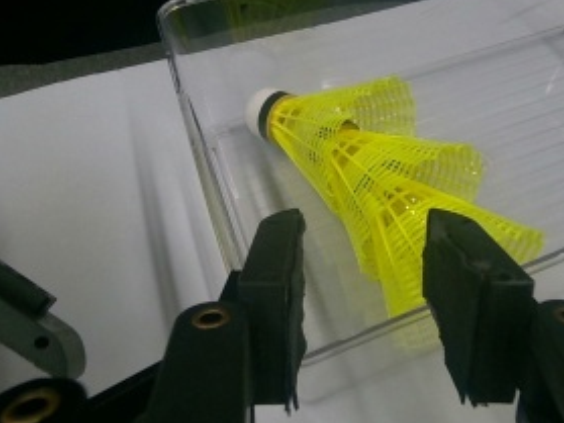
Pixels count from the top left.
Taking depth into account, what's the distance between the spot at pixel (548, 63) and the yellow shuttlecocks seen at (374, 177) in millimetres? 181
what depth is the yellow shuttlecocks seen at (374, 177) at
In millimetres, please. 164
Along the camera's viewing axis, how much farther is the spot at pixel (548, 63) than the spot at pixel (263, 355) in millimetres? 186
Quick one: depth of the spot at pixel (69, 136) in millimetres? 258
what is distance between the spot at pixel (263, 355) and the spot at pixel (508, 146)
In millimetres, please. 209
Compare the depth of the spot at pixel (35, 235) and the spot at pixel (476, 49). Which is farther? spot at pixel (476, 49)
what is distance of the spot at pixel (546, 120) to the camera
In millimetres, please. 236
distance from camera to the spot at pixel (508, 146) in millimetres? 229
